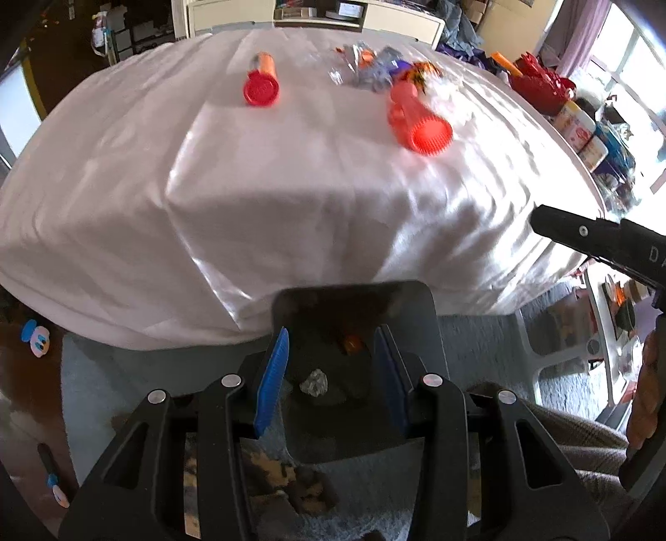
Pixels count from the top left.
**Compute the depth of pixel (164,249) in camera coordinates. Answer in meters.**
0.159 m

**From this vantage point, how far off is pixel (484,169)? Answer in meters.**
0.190 m

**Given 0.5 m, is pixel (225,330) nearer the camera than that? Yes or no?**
yes

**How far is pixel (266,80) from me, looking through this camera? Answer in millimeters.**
165 mm

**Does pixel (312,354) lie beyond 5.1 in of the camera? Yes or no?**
yes

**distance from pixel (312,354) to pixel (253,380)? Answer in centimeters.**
18.0 cm

